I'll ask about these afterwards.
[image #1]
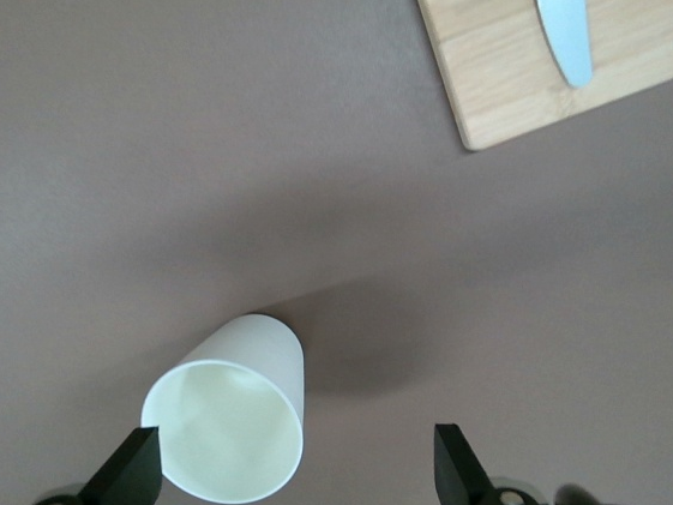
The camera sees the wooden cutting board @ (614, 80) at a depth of 0.23 m.
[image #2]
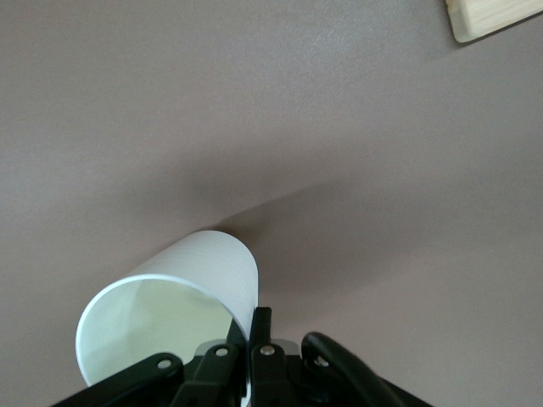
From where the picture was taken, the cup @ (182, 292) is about 0.20 m away.
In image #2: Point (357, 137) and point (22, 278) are 0.25 m apart.
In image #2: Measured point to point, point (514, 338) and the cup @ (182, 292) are 0.23 m apart.
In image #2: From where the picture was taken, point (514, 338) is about 0.23 m away.
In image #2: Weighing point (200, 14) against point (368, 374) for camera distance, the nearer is point (368, 374).
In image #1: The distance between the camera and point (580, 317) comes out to 0.27 m.
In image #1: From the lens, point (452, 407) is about 0.29 m away.
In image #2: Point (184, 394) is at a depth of 0.09 m.
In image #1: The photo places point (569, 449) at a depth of 0.29 m.
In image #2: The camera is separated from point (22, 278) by 0.24 m.
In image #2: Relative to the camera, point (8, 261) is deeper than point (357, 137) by 0.03 m.
